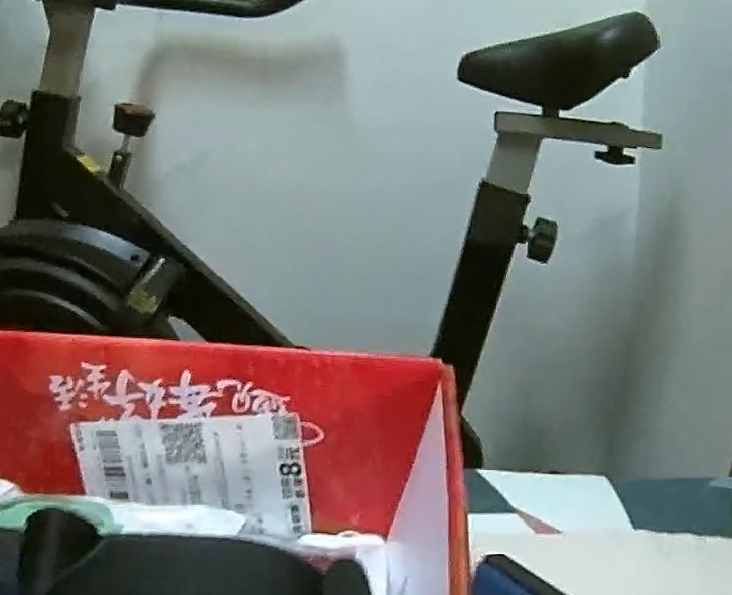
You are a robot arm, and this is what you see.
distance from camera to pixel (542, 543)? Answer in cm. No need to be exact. 43 cm
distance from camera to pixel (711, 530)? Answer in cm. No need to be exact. 44 cm
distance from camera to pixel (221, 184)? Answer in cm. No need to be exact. 117 cm
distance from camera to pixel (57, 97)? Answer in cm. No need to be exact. 88 cm
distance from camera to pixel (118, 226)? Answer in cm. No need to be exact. 92 cm
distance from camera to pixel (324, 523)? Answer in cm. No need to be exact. 38 cm
